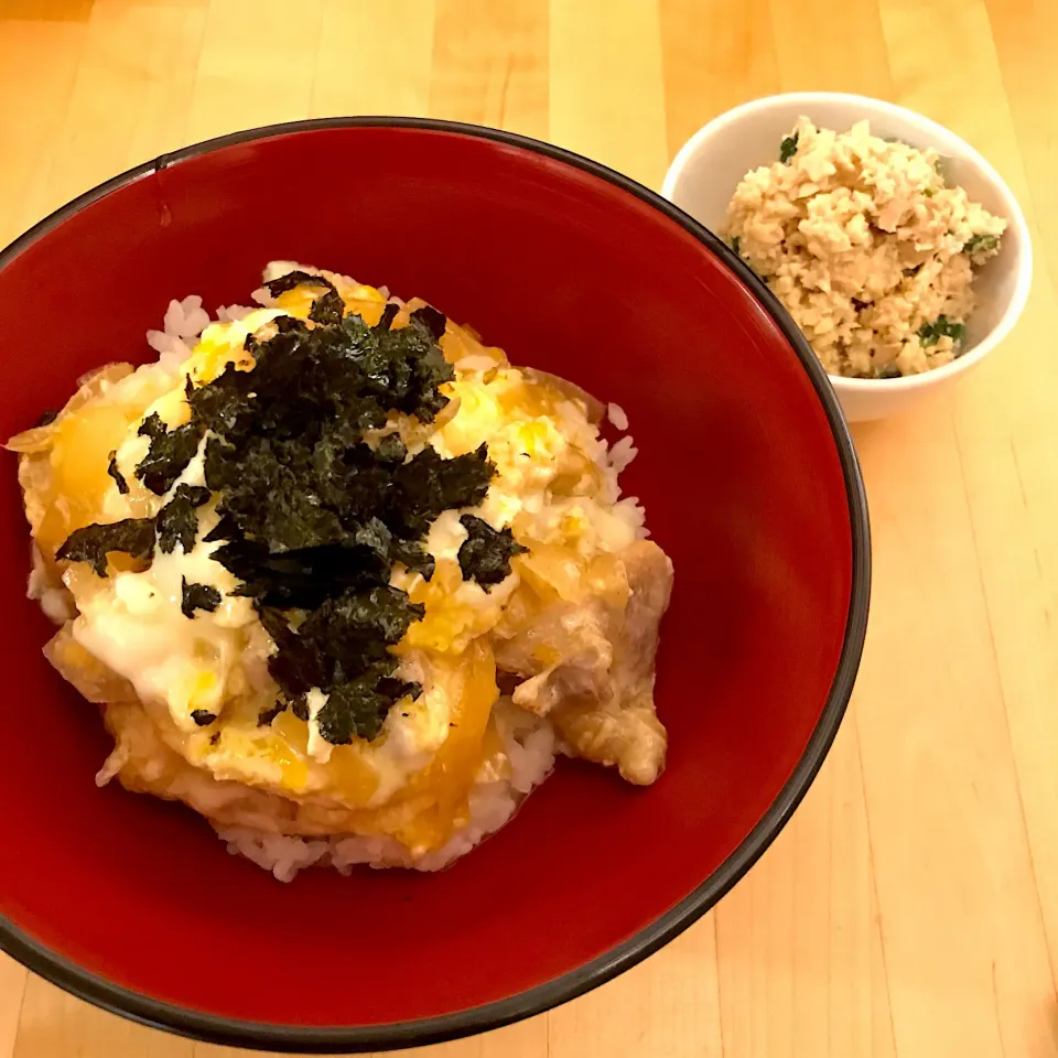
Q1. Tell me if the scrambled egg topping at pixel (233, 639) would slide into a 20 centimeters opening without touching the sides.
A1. Yes

